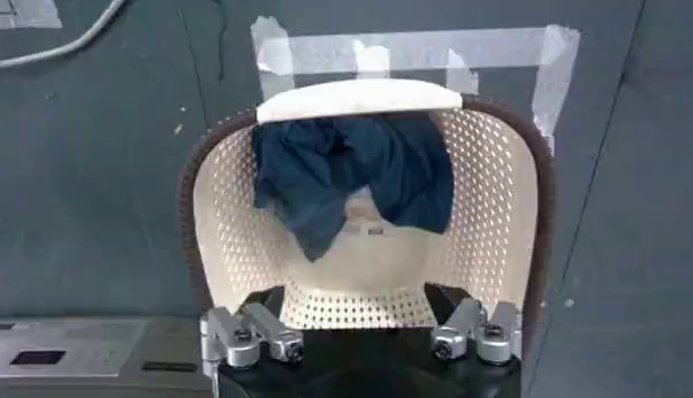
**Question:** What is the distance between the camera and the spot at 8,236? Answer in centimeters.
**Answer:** 50.9 cm

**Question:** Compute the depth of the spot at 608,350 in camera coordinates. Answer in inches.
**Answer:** 27.2 in

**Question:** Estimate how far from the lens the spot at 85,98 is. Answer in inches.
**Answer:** 17.0 in

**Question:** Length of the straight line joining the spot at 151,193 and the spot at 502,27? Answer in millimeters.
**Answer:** 473 mm

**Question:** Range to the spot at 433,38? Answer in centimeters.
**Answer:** 42.5 cm

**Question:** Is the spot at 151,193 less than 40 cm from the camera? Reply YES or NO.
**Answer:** NO

